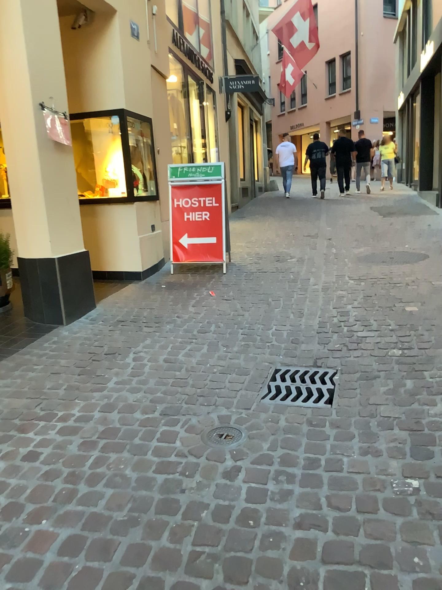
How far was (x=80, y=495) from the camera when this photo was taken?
1.82 meters

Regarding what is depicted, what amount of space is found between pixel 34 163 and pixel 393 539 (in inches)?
132

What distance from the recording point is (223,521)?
1.67 m

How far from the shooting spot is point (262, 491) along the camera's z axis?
181 cm

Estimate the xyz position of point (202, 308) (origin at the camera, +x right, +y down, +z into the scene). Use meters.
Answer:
(-0.14, 0.17, 4.05)

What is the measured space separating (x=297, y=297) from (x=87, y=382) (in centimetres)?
205

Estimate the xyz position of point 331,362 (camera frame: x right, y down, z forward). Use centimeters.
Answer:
(67, 44, 295)

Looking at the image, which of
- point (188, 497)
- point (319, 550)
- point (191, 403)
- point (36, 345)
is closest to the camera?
point (319, 550)

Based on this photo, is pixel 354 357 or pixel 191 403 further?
pixel 354 357

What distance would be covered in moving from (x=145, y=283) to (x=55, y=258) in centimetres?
132

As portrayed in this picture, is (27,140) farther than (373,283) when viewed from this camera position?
No

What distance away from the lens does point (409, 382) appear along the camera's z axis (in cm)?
253

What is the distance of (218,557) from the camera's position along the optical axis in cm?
152

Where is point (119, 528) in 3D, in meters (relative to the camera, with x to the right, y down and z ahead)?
(-0.34, 0.80, 1.65)

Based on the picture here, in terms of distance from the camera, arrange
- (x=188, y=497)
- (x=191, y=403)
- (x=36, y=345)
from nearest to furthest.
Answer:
(x=188, y=497) → (x=191, y=403) → (x=36, y=345)

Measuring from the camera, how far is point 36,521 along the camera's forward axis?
67.0 inches

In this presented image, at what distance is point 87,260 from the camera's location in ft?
14.0

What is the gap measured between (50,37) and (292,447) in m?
3.29

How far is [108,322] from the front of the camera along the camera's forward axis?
3.82m

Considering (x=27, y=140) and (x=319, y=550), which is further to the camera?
(x=27, y=140)

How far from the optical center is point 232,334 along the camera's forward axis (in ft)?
11.4

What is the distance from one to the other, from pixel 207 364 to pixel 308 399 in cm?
70

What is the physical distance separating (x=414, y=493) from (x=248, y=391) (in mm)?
1080
